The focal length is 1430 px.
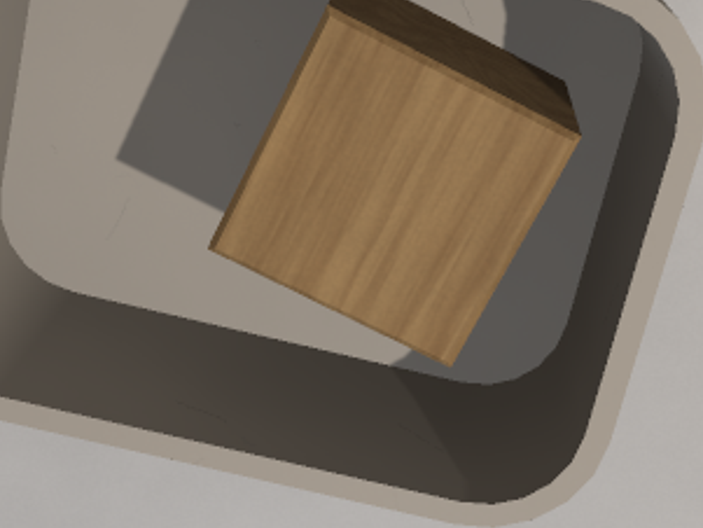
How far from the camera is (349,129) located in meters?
0.222

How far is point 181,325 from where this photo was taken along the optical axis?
0.278 metres

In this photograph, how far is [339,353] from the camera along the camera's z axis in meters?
0.282

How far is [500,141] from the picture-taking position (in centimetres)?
22.0

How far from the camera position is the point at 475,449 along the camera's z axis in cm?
25.4

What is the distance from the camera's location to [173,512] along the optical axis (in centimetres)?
30.0

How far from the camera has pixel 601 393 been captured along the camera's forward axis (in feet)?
0.747

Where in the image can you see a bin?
(148, 120)

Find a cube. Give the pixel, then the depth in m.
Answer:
(400, 169), 0.223 m
